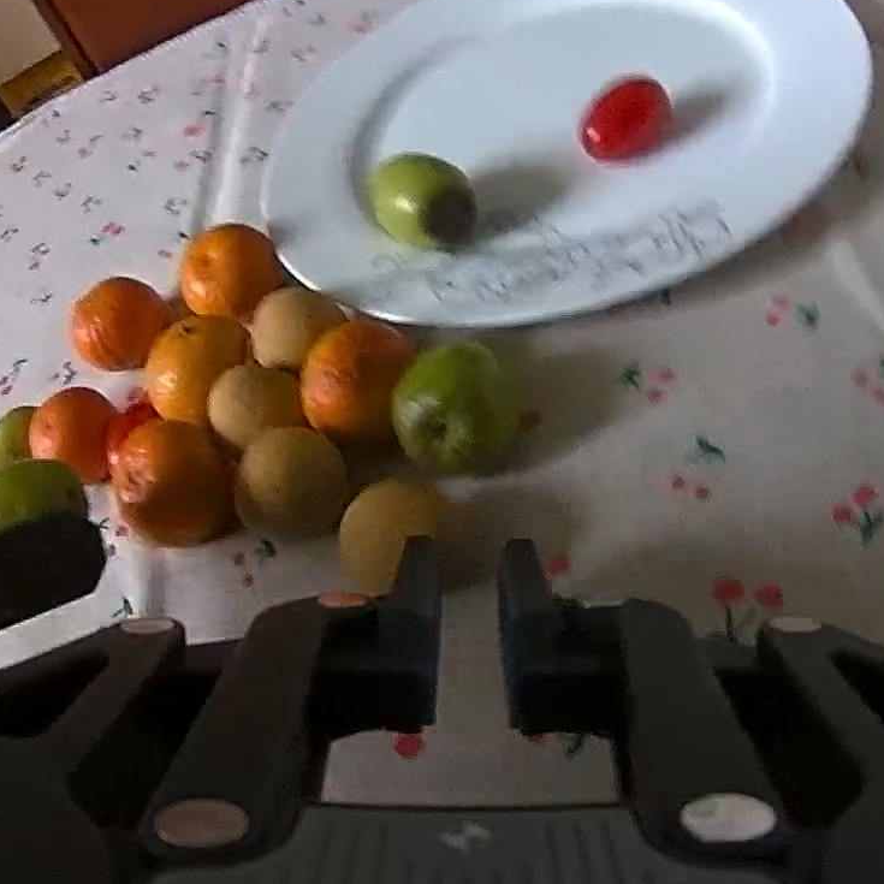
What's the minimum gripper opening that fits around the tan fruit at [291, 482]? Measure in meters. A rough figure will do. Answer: 0.03 meters
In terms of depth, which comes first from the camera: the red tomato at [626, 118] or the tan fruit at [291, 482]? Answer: the tan fruit
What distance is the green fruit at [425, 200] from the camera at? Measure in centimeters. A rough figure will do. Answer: 24 centimeters
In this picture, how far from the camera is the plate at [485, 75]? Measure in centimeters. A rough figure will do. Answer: 32 centimeters
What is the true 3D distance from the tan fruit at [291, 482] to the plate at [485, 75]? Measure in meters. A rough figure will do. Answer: 0.18 meters
